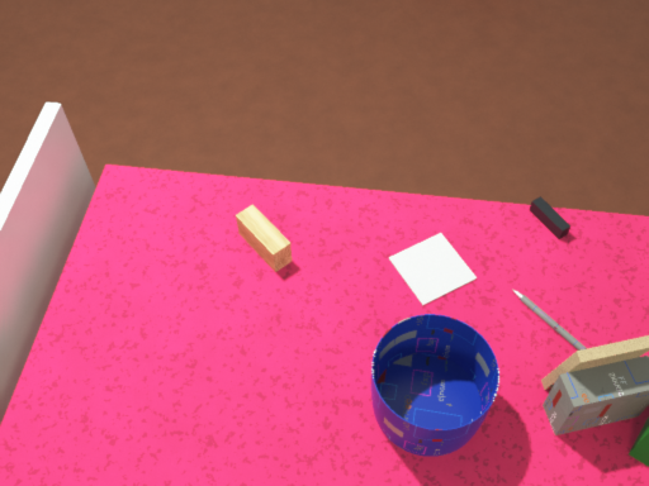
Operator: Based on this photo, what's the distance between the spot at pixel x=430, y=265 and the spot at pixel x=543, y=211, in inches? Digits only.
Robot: 7
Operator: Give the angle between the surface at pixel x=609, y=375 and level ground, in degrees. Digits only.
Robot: 0
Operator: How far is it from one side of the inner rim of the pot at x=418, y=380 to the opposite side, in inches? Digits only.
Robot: 5
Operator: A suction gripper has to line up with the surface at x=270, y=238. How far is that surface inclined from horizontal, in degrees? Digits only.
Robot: 1
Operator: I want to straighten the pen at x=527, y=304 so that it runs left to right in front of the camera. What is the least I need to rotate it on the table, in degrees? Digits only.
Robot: 50
